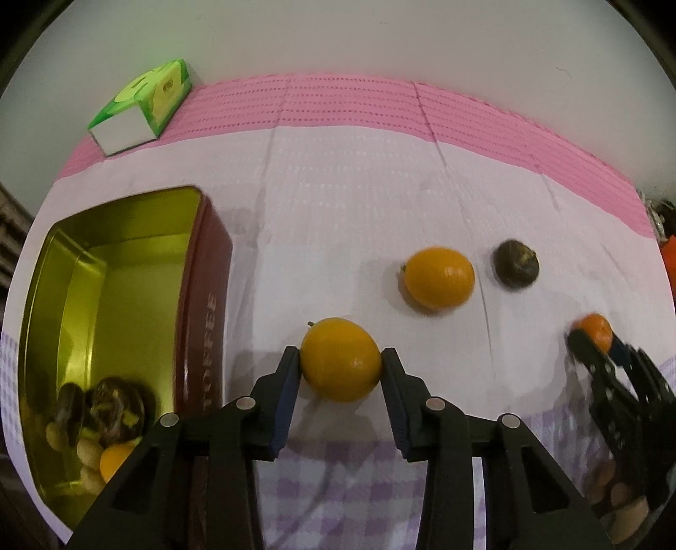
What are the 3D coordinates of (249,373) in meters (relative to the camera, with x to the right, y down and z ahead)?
(-0.049, 0.047, 0.131)

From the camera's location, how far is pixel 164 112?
0.204 meters

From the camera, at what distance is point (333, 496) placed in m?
0.107

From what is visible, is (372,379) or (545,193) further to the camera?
(545,193)

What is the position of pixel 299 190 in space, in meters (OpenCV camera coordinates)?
(-0.029, -0.070, 0.177)

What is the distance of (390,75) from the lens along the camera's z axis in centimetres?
25.5

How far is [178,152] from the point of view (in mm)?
196

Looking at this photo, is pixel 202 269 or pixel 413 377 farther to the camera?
pixel 202 269

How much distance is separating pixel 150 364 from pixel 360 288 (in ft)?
0.463

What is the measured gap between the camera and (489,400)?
130 mm

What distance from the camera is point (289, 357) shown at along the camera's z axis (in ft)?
0.336

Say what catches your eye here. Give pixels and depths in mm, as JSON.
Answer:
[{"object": "tin", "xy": [209, 296], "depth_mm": 121}]

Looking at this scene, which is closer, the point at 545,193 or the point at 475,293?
the point at 475,293

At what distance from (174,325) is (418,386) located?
0.461ft

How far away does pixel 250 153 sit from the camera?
19.3cm

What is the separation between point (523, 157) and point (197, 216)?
0.332m

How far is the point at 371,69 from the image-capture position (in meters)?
0.250

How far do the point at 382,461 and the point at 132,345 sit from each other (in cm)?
16.9
